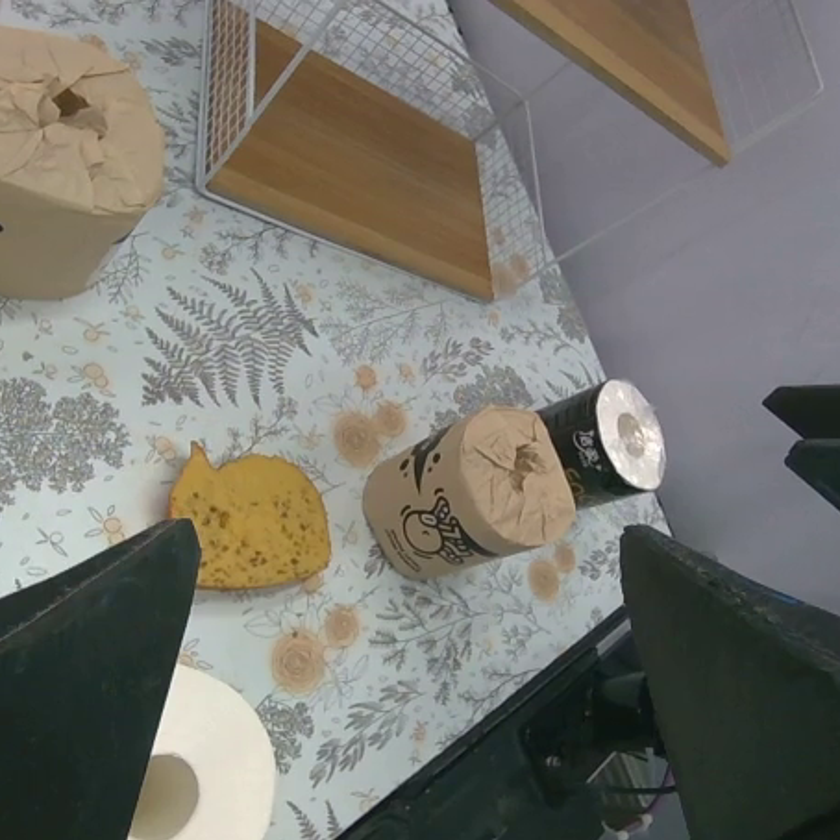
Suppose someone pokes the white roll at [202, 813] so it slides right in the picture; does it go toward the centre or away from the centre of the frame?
Toward the centre.
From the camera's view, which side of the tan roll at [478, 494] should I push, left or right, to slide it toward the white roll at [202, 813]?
Right.
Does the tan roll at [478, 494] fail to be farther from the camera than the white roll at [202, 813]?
No.
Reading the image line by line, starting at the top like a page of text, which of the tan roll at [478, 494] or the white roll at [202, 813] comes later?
The white roll.
